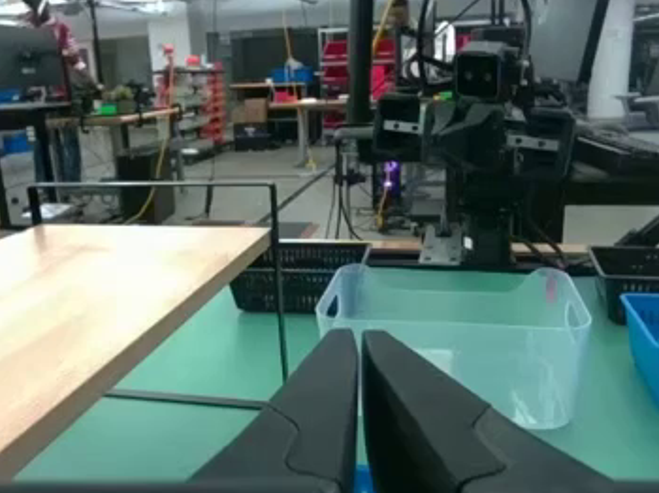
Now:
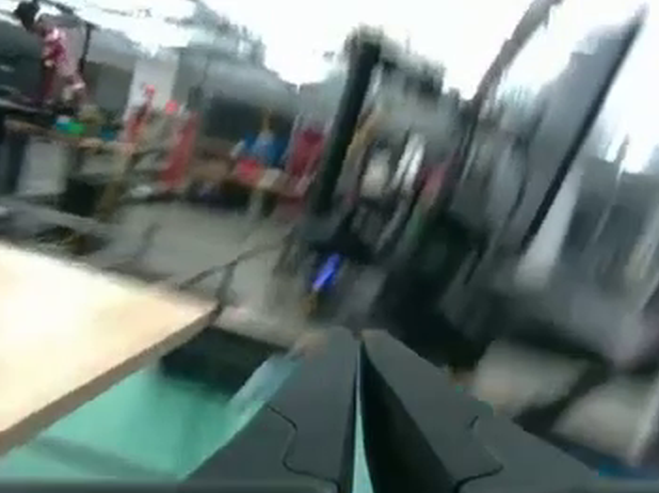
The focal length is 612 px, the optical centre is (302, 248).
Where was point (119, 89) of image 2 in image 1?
[139, 57]
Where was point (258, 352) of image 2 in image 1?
[334, 262]
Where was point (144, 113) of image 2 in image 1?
[169, 74]
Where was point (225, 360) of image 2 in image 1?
[302, 278]
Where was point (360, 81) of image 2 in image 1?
out of view
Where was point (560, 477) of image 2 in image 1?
on the gripper
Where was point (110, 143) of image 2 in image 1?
[147, 114]
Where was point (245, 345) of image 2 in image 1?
[319, 259]
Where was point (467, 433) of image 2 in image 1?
on the gripper
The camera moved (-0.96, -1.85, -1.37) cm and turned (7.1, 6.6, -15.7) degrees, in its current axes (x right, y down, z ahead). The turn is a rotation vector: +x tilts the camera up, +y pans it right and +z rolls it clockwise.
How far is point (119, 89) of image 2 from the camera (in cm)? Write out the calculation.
Match in image 1: (139, 57)
Lens distortion: small
With the camera's turn undone = (139, 57) rotated by (-7.1, -6.6, 15.7) degrees = (117, 86)
Disparity in y = 86 - 89 = -3 px, too small to triangulate
Estimated depth ≈ 395.5 cm
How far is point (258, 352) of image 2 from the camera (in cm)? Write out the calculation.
Match in image 1: (334, 262)
Lens distortion: small
With the camera's turn undone = (334, 262) rotated by (-7.1, -6.6, 15.7) degrees = (249, 336)
Disparity in y = 336 - 352 = -16 px
Pixels from centre = 336 - 248 = 88 px
Depth = (focal length · move down - pixels from centre · move ahead) / disparity = (612 · (-1.85) - 88 · (-1.37)) / (-16) = (-1132.2 - (-120.56)) / (-16) = -1011.64 / (-16) = 63.2 cm
